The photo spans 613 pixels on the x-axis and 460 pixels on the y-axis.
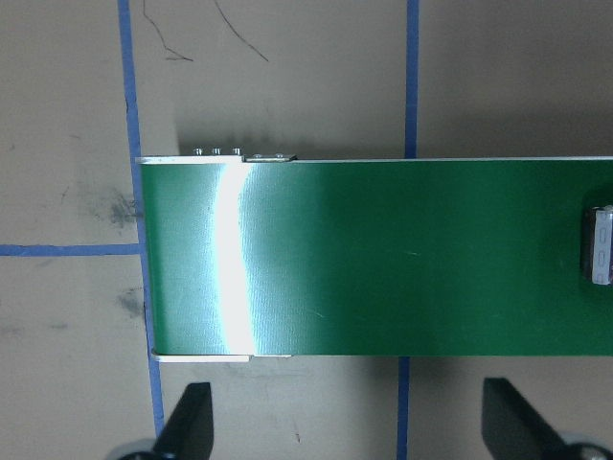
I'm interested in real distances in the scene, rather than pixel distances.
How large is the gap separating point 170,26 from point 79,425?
1.300 feet

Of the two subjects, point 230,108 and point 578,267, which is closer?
point 578,267

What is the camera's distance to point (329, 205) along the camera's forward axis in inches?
13.02

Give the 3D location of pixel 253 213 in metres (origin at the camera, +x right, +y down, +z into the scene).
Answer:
(-0.043, -0.012, 0.334)

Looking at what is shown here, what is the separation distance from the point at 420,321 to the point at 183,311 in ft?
0.605

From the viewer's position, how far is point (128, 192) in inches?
15.90

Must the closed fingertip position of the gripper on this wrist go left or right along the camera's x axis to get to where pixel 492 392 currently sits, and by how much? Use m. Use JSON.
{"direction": "right", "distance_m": 0.045}

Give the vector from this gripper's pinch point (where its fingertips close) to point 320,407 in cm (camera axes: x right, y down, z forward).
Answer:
(-0.2, 11.7, 27.5)

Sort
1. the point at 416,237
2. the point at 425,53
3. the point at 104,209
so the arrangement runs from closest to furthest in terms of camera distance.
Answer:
the point at 416,237
the point at 425,53
the point at 104,209

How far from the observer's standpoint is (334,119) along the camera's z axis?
15.20 inches

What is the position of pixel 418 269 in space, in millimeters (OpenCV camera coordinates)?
(82, 31, 336)

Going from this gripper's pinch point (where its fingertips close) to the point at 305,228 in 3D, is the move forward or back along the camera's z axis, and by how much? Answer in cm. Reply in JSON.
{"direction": "forward", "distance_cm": 17.4}

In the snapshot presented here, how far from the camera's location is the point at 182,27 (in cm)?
37.7

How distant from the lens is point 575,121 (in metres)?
0.379

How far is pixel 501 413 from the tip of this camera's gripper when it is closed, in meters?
0.054

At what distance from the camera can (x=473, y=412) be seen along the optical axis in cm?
43.0

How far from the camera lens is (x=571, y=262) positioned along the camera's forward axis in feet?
1.094

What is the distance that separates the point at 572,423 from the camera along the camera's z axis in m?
0.428

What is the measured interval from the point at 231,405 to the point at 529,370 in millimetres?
289

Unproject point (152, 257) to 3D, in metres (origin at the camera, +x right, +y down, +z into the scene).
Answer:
(-0.121, 0.022, 0.341)

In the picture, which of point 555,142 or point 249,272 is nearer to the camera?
point 249,272

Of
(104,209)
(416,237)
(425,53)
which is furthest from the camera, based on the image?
(104,209)

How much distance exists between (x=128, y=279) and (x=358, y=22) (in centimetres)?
31.0

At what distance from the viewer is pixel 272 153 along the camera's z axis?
0.393 metres

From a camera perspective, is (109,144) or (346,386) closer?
(109,144)

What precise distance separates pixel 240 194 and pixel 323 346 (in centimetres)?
13.4

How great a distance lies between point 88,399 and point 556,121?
1.675ft
